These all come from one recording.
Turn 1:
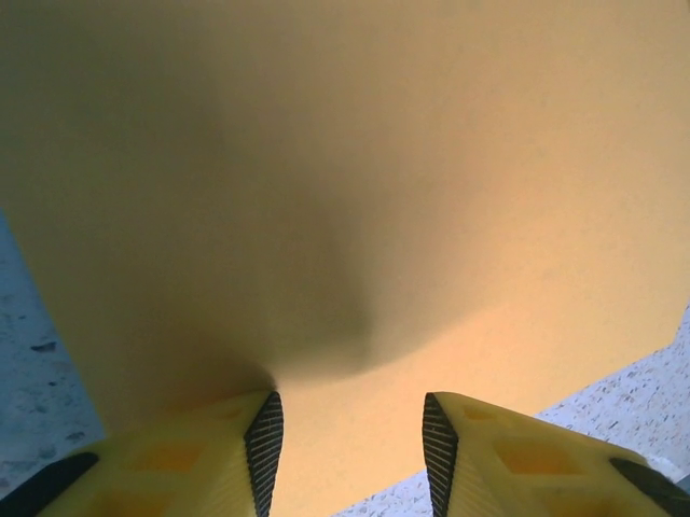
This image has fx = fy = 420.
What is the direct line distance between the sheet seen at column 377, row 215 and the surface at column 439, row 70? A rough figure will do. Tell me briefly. About 29 millimeters.
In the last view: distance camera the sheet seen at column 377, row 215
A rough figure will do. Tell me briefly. About 85 millimeters from the camera.
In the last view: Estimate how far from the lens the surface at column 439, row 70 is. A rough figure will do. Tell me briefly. I'd estimate 78 millimeters.
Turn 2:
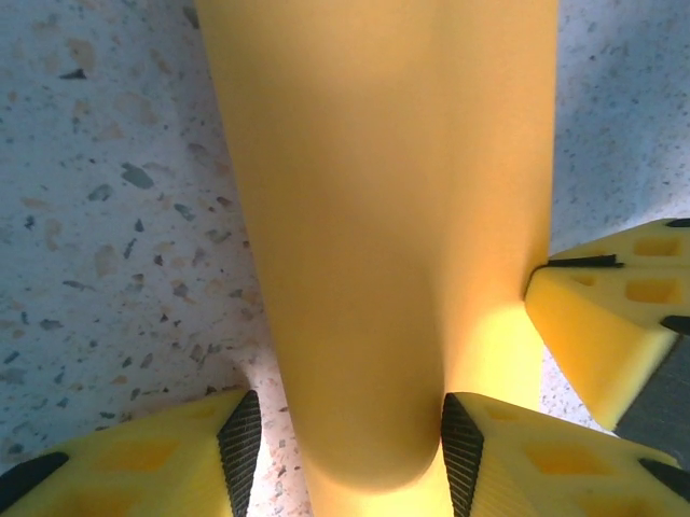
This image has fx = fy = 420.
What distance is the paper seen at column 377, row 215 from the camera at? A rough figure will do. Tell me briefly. Roughly 82 millimeters.
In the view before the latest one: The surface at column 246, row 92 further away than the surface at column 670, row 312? No
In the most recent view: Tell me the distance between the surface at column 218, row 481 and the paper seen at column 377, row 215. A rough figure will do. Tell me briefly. Around 54 millimeters.
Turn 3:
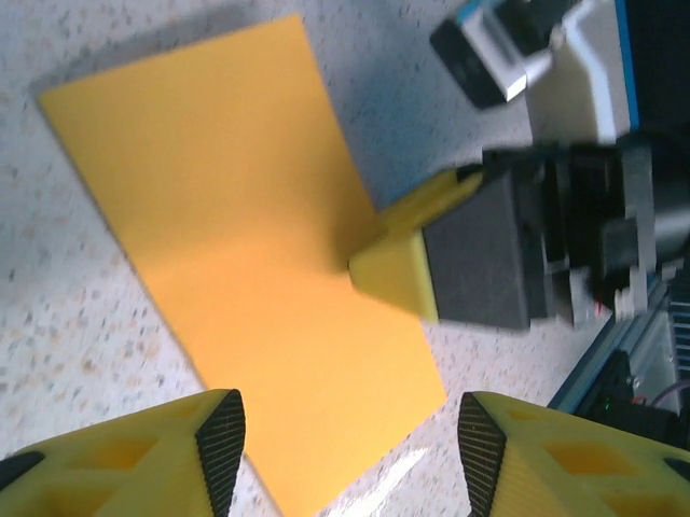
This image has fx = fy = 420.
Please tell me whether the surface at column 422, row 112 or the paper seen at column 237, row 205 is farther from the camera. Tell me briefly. I'd go with the surface at column 422, row 112.
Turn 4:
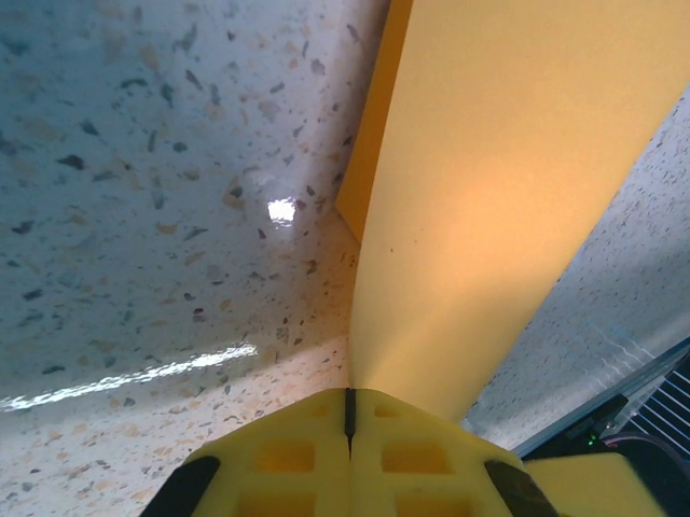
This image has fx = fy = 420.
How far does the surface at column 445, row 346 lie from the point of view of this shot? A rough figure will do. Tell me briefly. Looks like 134 millimeters.
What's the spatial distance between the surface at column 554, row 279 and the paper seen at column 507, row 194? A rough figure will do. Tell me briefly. It comes to 68 millimeters.
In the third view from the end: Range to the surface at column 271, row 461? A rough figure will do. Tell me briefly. The camera is 103 millimeters from the surface at column 271, row 461.
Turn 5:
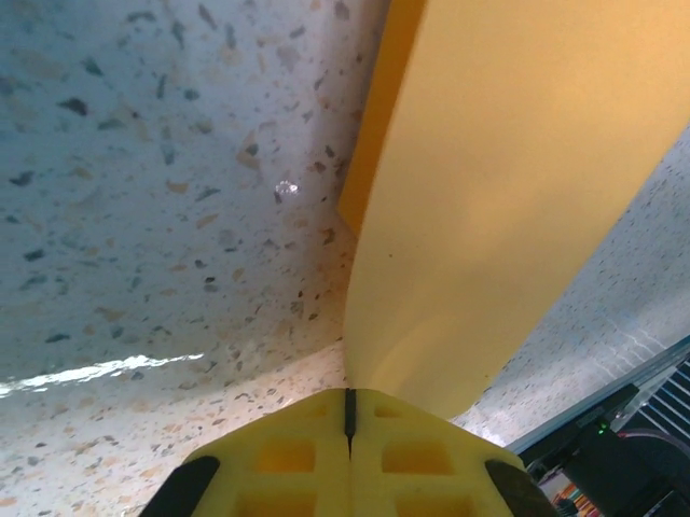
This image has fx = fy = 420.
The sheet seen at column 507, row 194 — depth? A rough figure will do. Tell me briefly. Around 97 millimeters.
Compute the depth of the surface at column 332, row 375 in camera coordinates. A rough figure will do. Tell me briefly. 115 millimeters or so.
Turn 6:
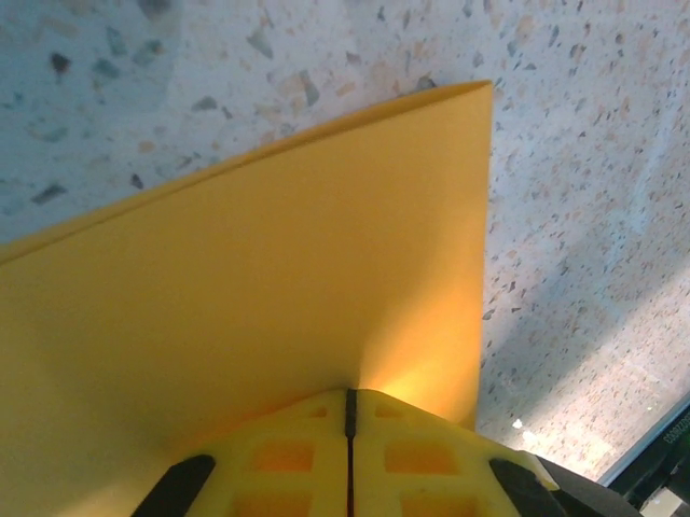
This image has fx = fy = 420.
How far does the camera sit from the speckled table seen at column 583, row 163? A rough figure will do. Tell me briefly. Looks like 104 millimeters.
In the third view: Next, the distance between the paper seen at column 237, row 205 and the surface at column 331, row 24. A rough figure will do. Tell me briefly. That's roughly 111 millimeters.
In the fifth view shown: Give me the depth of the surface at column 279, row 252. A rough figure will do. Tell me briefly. It's roughly 79 millimeters from the lens.
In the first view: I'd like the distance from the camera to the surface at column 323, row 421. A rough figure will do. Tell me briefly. The camera is 102 millimeters from the surface at column 323, row 421.
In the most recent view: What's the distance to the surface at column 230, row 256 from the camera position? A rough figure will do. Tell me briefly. It's about 62 millimeters away.
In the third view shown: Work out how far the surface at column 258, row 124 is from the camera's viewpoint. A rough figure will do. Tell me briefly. 175 millimeters or so.
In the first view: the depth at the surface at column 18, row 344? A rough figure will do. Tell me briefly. The depth is 65 millimeters.
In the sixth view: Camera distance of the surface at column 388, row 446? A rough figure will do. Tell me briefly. Maybe 67 millimeters.
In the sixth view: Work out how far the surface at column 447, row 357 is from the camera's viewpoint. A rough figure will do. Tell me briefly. 106 millimeters from the camera.
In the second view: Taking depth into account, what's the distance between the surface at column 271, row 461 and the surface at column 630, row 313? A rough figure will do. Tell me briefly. Straight line: 90 millimeters.
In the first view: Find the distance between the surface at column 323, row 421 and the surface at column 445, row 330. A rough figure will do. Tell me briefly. I get 38 millimeters.
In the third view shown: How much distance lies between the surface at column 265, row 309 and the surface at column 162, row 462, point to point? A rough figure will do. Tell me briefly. About 121 millimeters, straight-line.
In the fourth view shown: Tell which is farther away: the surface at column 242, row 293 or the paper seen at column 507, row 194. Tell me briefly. The paper seen at column 507, row 194 is the more distant one.
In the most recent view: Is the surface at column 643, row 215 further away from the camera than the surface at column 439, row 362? Yes
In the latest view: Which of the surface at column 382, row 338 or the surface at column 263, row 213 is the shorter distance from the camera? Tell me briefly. The surface at column 263, row 213, by the look of it.
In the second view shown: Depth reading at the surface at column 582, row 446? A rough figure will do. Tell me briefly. Somewhere near 65 millimeters.
